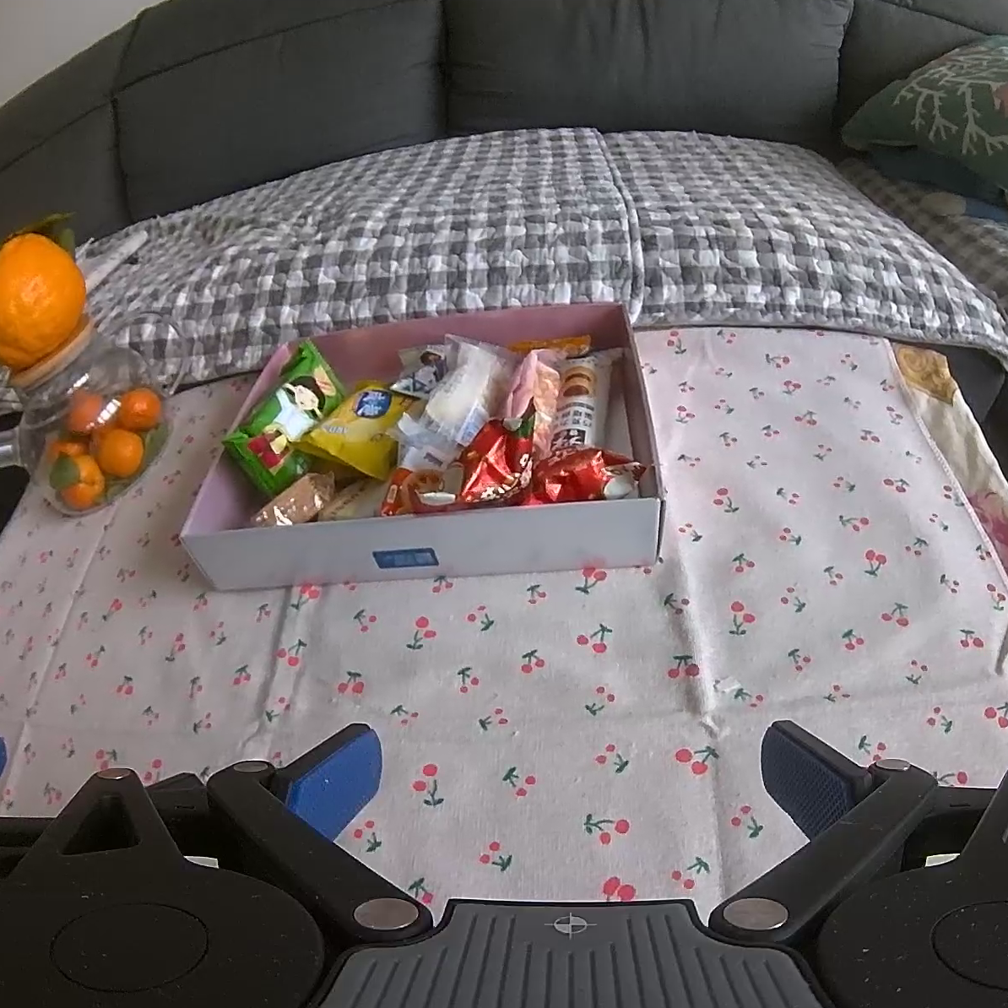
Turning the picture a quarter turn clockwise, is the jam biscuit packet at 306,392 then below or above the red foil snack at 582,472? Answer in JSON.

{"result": "above"}

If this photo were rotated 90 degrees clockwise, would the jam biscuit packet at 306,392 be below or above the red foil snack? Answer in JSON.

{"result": "above"}

